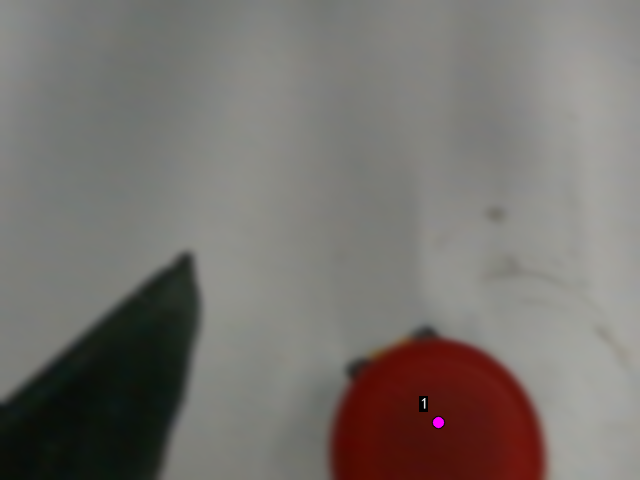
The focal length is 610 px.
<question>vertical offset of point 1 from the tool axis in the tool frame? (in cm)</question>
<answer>down 2.4cm</answer>
